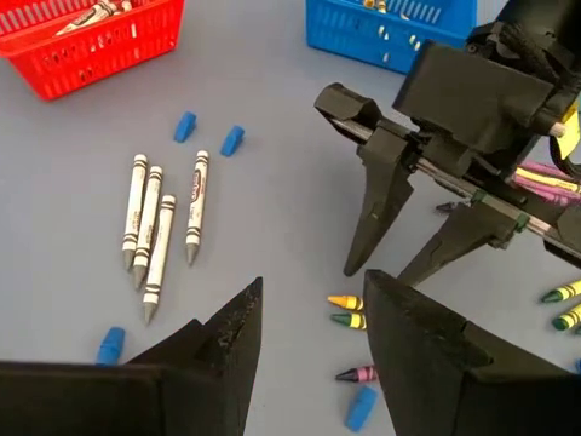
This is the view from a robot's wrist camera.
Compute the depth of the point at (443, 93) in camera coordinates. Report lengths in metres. 0.168 m or so.
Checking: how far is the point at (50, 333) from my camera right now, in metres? The point at (50, 333) sits about 0.218 m away.
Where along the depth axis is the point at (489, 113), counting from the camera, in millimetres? The point at (489, 113) sits about 160 mm away.
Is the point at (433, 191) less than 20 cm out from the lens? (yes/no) no
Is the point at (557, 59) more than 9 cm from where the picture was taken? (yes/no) yes
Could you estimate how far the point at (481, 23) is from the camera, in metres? Around 0.448 m.
